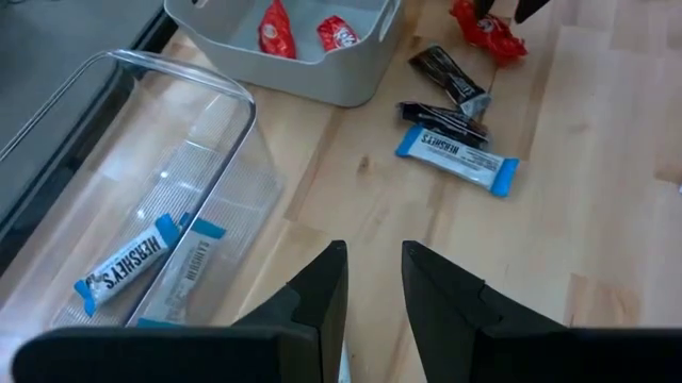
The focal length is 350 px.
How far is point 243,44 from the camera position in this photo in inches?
14.76

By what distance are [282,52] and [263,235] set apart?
17.9 centimetres

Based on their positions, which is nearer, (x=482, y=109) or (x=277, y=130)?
(x=482, y=109)

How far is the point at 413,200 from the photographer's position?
0.923 feet

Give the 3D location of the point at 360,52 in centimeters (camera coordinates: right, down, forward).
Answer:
(1.3, -10.7, 26.0)

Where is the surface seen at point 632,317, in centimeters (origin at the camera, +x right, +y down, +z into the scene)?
(19.1, 8.2, 22.7)

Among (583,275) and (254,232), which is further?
(254,232)

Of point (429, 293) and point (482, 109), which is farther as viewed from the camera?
point (482, 109)

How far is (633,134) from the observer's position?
0.902ft

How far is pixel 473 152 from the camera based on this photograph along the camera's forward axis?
10.95 inches

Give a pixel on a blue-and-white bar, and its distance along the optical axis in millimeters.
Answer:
[458,160], 277 millimeters

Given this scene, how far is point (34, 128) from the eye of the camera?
1.142ft

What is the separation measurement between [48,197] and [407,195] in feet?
1.128

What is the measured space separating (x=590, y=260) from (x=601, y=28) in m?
0.225

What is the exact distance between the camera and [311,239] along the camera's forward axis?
281 millimetres

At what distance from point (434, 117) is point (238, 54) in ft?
0.597

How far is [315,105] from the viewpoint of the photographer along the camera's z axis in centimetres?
33.2

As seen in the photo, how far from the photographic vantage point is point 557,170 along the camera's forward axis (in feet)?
0.895
